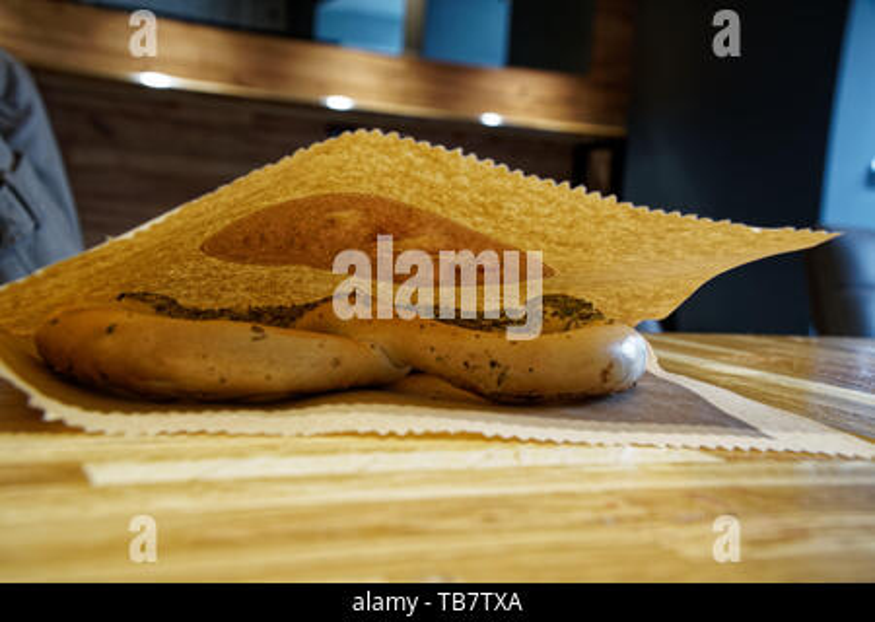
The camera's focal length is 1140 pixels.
Estimate how far from the lens the baked pretzel is.
=> 31.6 centimeters
Give the true size of the baked pretzel along its longest axis.
=> 17.0 centimeters
